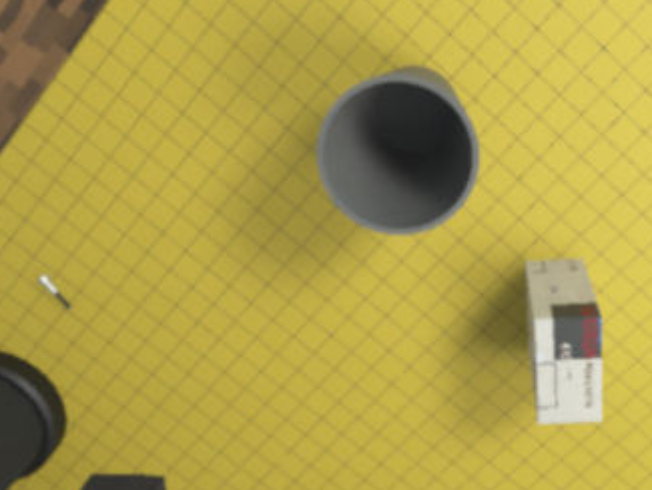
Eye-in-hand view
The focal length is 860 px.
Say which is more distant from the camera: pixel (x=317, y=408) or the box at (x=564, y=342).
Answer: Pixel (x=317, y=408) is farther.
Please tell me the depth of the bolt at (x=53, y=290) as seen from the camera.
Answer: The bolt at (x=53, y=290) sits about 56.0 cm away.
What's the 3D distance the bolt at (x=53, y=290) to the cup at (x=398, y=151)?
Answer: Looks like 23.4 cm.
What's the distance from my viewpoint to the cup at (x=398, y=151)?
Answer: It's about 49.2 cm away.
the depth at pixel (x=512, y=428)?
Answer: Looks like 54.7 cm.
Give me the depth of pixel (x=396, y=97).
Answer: Somewhere near 48.5 cm.
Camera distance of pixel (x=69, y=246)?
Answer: Roughly 55.4 cm.
